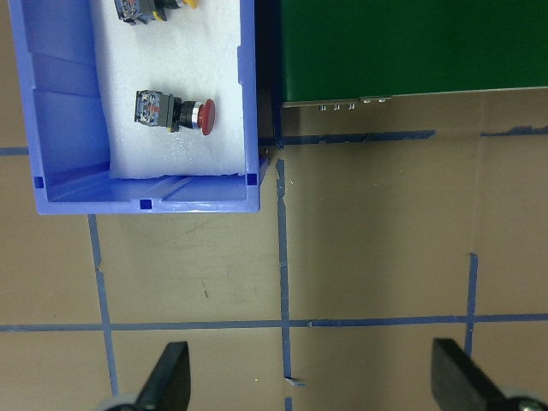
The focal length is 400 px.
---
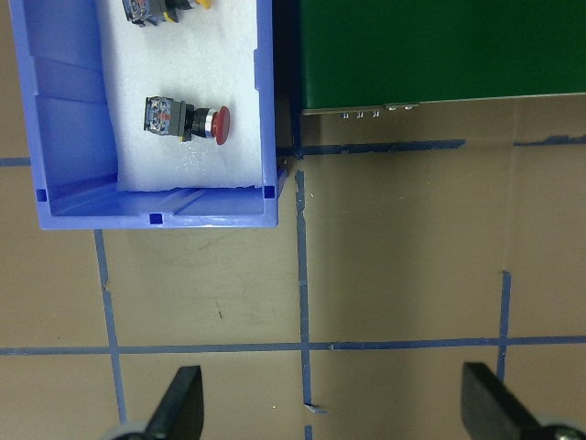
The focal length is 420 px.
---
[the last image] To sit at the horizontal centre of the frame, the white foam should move right.
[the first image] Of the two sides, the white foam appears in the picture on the left.
